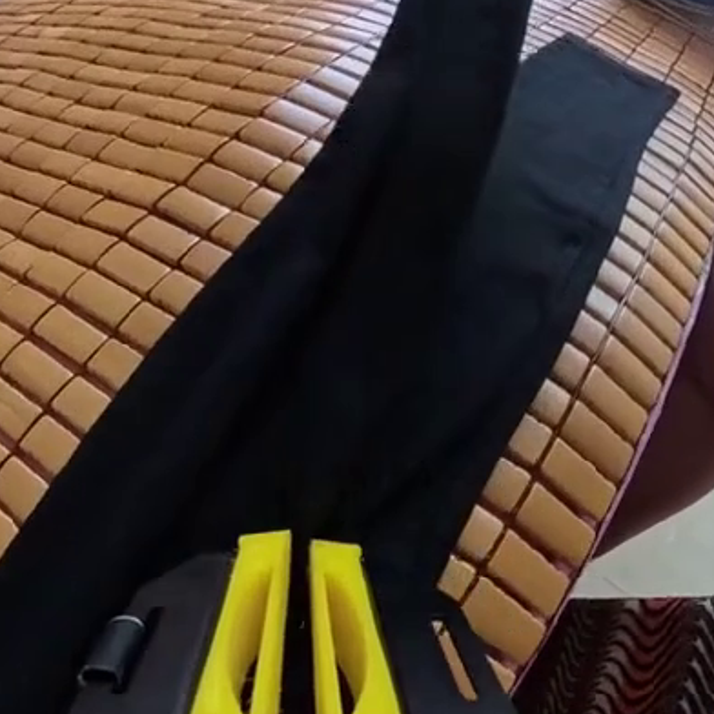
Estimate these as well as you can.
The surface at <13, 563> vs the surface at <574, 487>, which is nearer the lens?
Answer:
surface at <13, 563>
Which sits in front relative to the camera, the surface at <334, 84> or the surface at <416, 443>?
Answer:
surface at <416, 443>
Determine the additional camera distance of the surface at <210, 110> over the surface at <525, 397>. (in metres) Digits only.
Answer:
0.107
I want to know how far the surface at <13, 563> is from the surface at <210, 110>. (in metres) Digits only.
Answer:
0.315
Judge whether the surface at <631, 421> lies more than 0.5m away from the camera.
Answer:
No
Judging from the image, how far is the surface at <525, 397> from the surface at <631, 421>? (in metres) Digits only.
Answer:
0.061
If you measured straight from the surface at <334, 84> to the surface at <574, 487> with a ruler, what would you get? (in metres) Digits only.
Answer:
0.313
